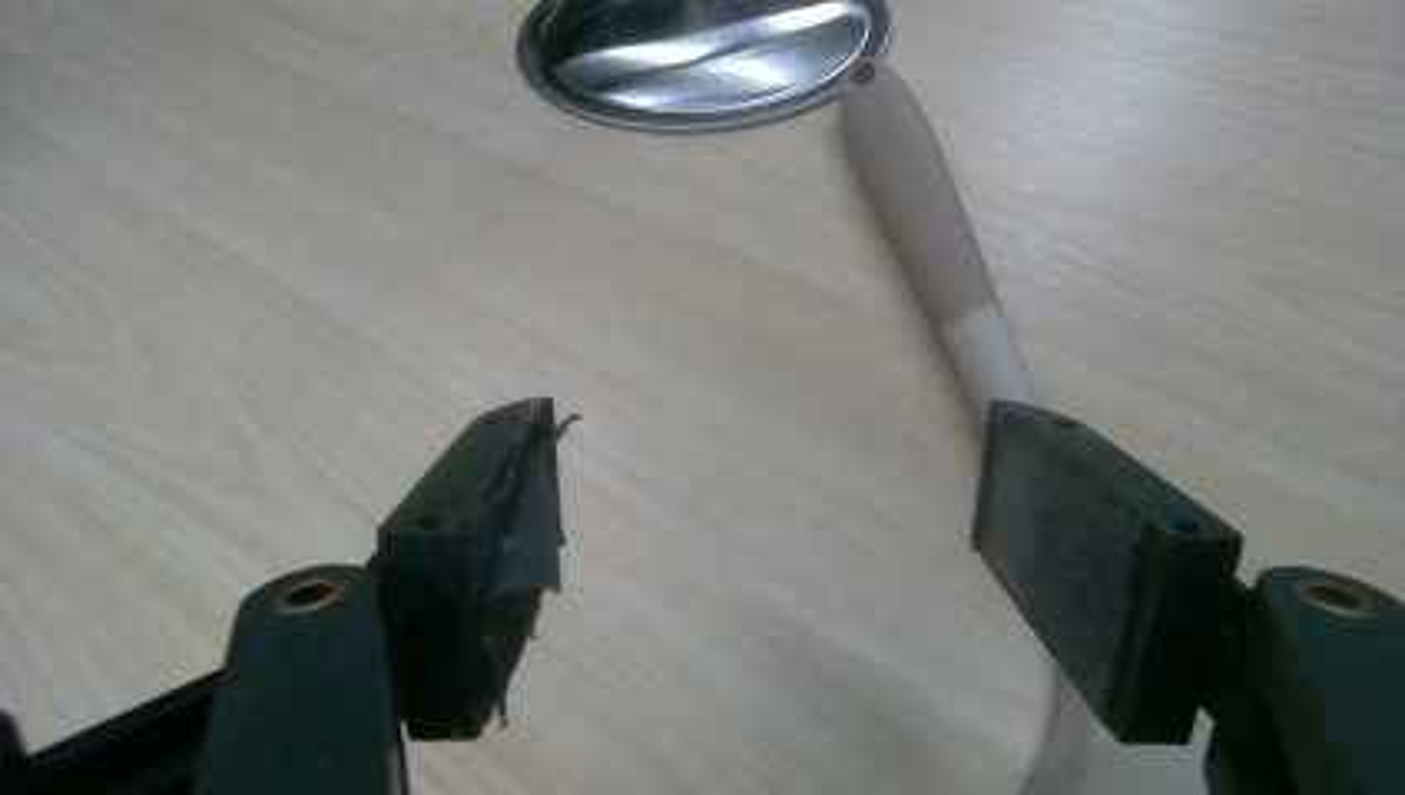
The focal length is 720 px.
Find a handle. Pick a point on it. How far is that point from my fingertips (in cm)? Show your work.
Where the fingertips would meet: pixel (758, 439), depth ~ 11.2 cm
Handle: pixel (919, 183), depth ~ 21.5 cm
Forward = object depth - fingertip depth = 21.5 - 11.2 = 10.3 cm
Right of the fingertips ~ 5.7 cm
Down from the fingertips ~ -7.0 cm
Straight-line distance = sqrt(forward**2 + right**2 + down**2) = sqrt(10.3**2 + 5.7**2 + (-7.0)**2) = 13.7 cm
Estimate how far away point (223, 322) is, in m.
0.21
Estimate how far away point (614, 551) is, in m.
0.16
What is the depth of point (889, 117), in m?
0.23
